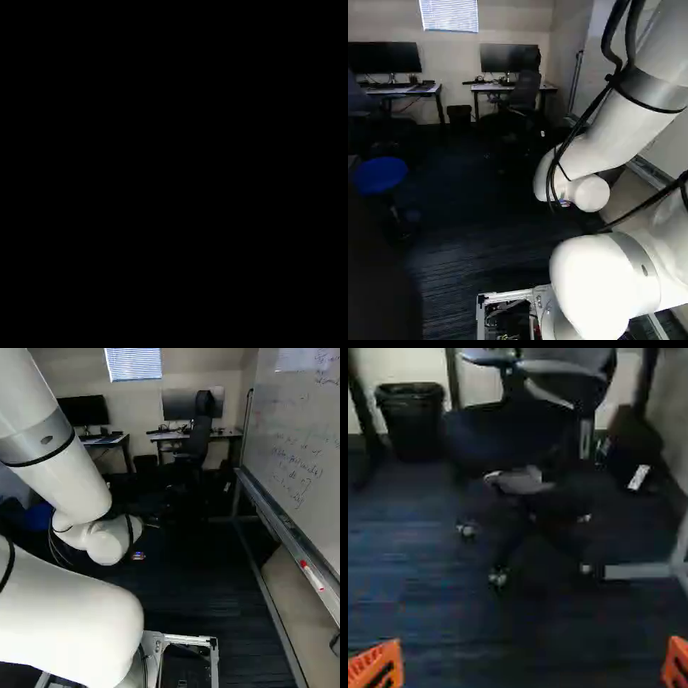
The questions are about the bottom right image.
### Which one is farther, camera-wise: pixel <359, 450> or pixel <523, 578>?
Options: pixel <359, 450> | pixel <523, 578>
pixel <359, 450>

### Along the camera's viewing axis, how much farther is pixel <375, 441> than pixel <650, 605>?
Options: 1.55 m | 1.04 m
1.04 m

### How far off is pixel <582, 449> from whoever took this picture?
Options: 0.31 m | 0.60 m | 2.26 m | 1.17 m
1.17 m

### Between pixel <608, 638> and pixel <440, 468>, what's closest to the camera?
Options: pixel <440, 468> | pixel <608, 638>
pixel <608, 638>

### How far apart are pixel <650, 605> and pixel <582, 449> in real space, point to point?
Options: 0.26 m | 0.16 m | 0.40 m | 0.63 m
0.63 m

